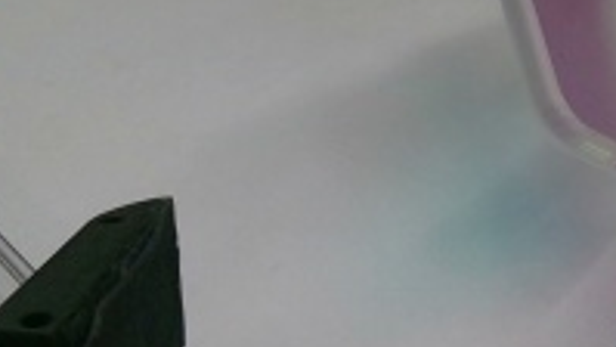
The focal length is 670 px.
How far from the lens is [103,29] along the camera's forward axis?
1.248 feet

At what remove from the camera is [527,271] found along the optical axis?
0.814 ft

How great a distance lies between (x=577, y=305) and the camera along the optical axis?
23.5cm

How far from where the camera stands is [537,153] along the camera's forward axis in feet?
1.035

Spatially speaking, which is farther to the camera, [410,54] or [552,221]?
[410,54]

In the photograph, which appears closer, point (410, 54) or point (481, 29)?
point (410, 54)

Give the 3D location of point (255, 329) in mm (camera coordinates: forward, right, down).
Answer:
(216, -17, 51)

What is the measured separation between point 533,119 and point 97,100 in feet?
0.701

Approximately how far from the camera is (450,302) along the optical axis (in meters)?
0.232

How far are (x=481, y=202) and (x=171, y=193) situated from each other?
127 mm

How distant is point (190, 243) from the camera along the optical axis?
0.248 metres

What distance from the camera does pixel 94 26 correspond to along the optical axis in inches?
15.03

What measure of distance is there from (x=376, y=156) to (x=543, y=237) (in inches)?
3.23

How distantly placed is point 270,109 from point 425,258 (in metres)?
0.116

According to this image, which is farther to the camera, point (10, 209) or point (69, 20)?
point (69, 20)

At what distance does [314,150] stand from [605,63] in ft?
0.412

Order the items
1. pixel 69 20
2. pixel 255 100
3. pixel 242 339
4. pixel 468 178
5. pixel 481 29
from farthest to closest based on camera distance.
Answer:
pixel 481 29
pixel 69 20
pixel 255 100
pixel 468 178
pixel 242 339

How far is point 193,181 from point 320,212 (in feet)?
0.175

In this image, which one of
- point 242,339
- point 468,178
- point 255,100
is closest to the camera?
point 242,339

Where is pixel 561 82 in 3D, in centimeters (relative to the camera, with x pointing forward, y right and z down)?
(19.8, 7.6, -2.7)

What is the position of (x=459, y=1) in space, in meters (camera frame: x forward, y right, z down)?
(0.463, 0.104, -0.116)

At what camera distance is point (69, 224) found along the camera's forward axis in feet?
0.825

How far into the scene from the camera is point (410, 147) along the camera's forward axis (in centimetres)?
31.2
